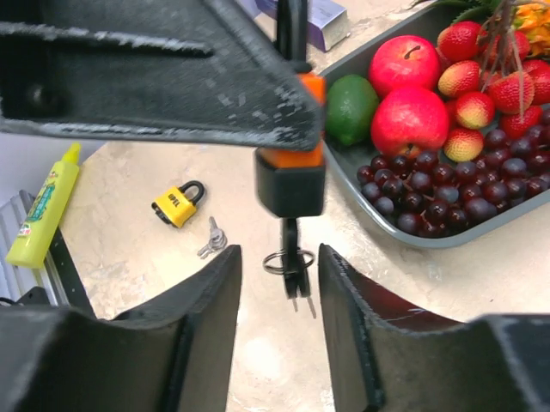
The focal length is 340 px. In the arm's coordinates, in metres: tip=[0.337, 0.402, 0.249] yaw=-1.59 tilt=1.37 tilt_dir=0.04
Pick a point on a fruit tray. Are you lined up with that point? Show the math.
Fruit tray: pixel (428, 21)
Where the gripper would land, going straight down: (278, 251)
Offset right in the picture: about 0.137 m
Offset up in the picture: about 0.332 m
Picture right, in the arm's axes = (cos(yaw), sin(yaw)) = (cos(-1.59), sin(-1.59)) = (-0.019, -1.000)
Picture up, in the arm's axes = (-sin(yaw), cos(yaw)) = (1.000, -0.019)
Move = offset right * picture right + offset up * picture up = 0.137 * (-0.019, -1.000) + 0.332 * (1.000, -0.019) = (0.329, -0.143) m
Target = tip + move = (0.337, 0.402) + (0.329, -0.143) = (0.666, 0.259) m
Length of the move = sqrt(0.329^2 + (-0.143)^2) = 0.359 m
Lined up (within 0.02 m)? 0.359 >= 0.02, so no
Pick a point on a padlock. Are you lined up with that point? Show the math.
Padlock: pixel (173, 206)
Where the gripper would land, going straight down: (278, 251)
Offset right in the picture: about -0.202 m
Offset up in the picture: about 0.153 m
Picture right, in the arm's axes = (cos(yaw), sin(yaw)) = (cos(-1.59), sin(-1.59)) = (-0.019, -1.000)
Picture up, in the arm's axes = (-sin(yaw), cos(yaw)) = (1.000, -0.019)
Move = offset right * picture right + offset up * picture up = -0.202 * (-0.019, -1.000) + 0.153 * (1.000, -0.019) = (0.157, 0.199) m
Target = tip + move = (0.337, 0.402) + (0.157, 0.199) = (0.494, 0.601) m
Length of the move = sqrt(0.157^2 + 0.199^2) = 0.253 m
Lined up (within 0.02 m)? 0.253 >= 0.02, so no
